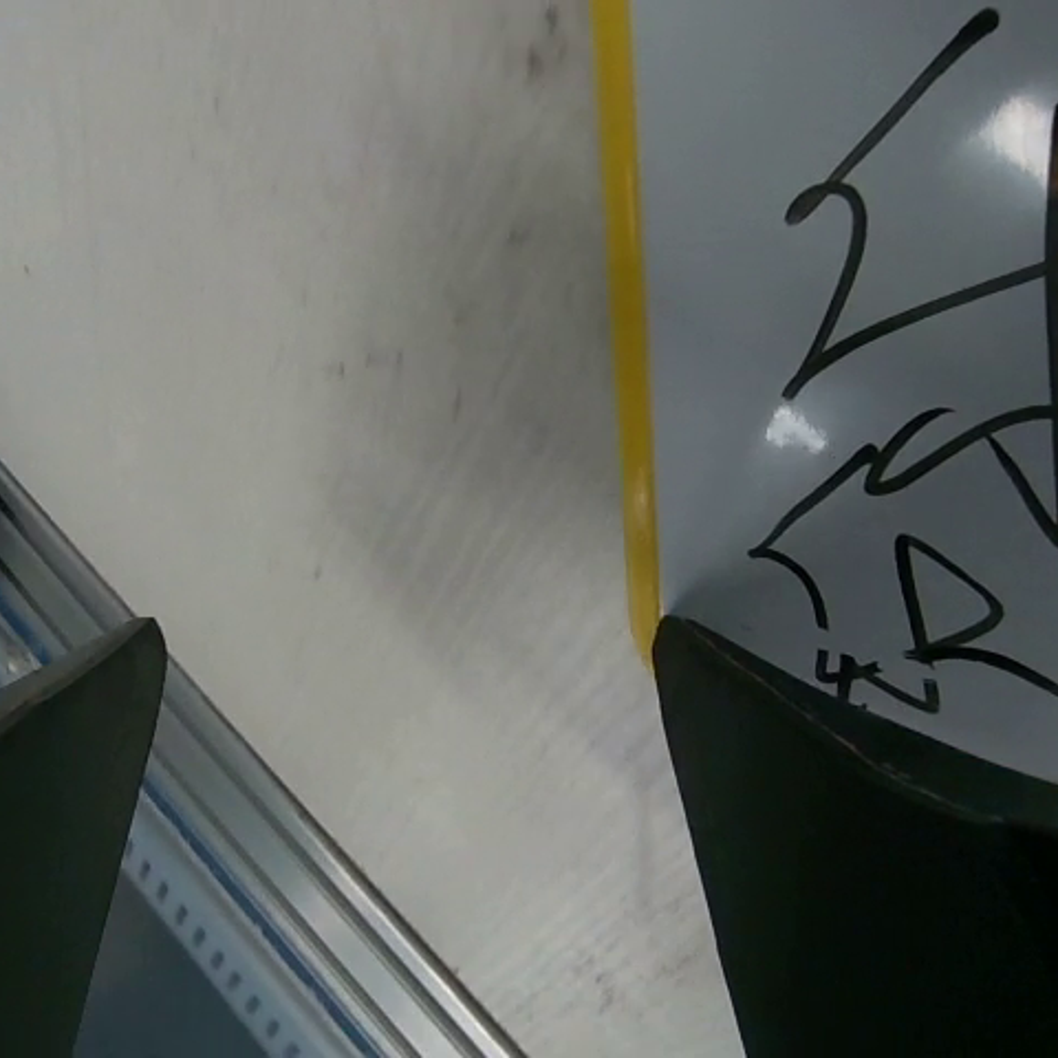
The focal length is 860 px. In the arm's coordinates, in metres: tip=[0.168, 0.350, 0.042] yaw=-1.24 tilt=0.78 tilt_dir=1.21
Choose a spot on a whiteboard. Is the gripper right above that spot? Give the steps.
Whiteboard: at (880, 181)
Spot straight below the gripper: (513, 572)
Error right in the image ~ 0.055 m
Error up in the image ~ 0.074 m
Image right, in the arm's axes = (cos(yaw), sin(yaw)) = (cos(-1.24), sin(-1.24)) = (0.325, -0.946)
Image up, in the arm's axes = (-sin(yaw), cos(yaw)) = (0.946, 0.325)
Move = error right * image right + error up * image up = 0.055 * (0.325, -0.946) + 0.074 * (0.946, 0.325) = (0.088, -0.028) m
Goal = tip + move = (0.168, 0.350) + (0.088, -0.028) = (0.256, 0.322) m
Distance to move = sqrt(0.088**2 + (-0.028)**2) = 0.092 m
Lined up (within 0.02 m)? 0.092 >= 0.02, so no
